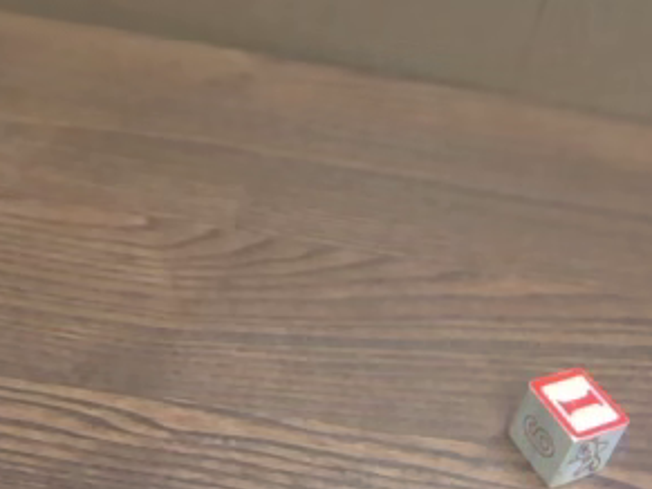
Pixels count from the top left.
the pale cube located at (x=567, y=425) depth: 11.0 in.
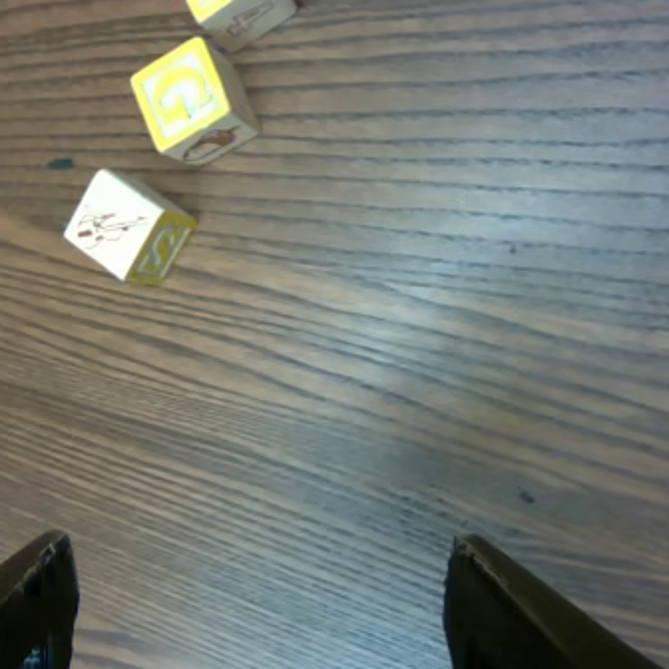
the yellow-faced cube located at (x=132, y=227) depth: 8.9 in.
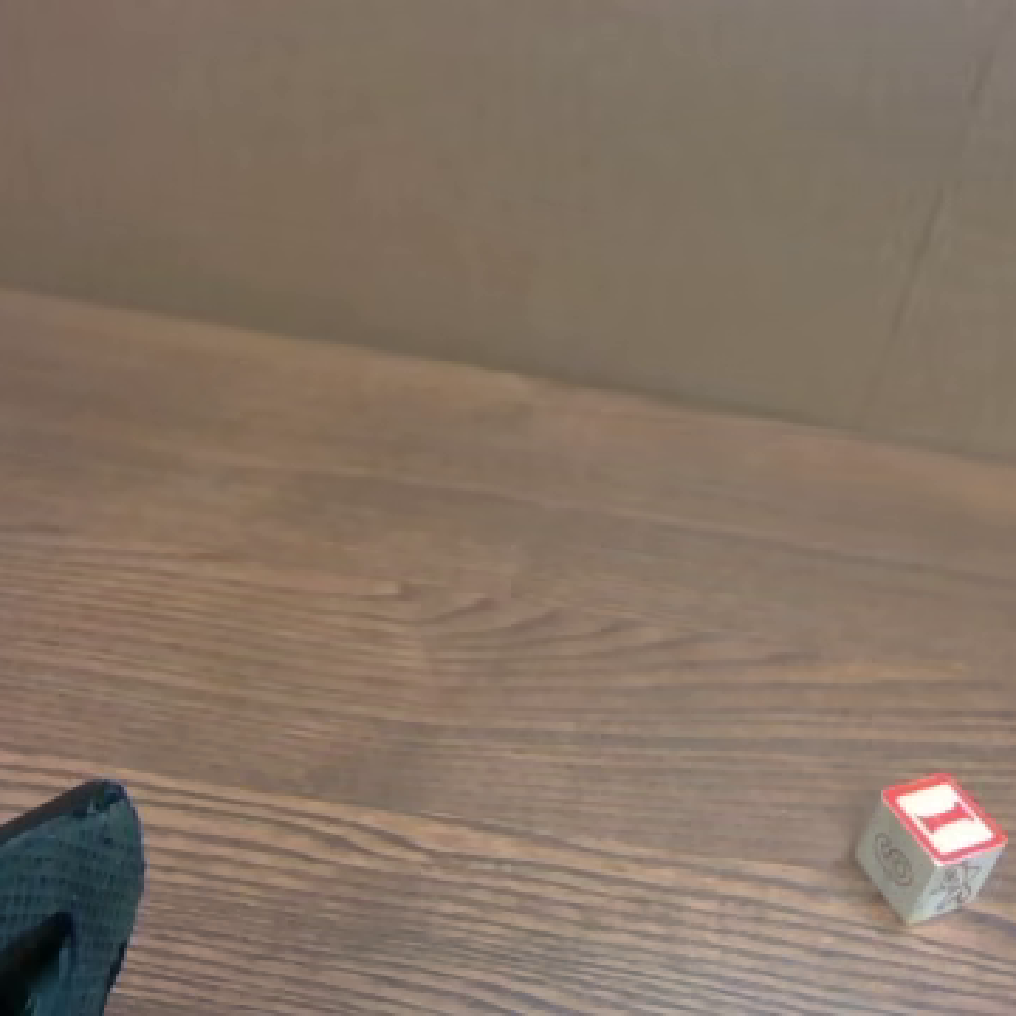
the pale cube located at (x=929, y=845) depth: 11.0 in.
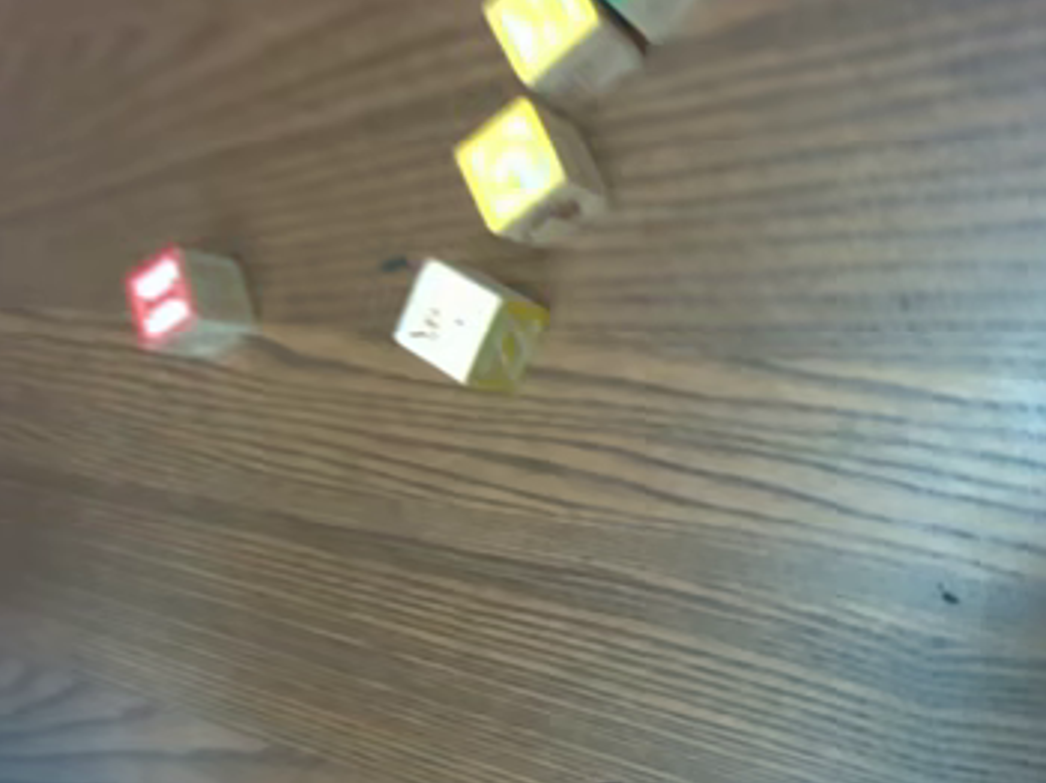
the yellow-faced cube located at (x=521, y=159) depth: 11.3 in.
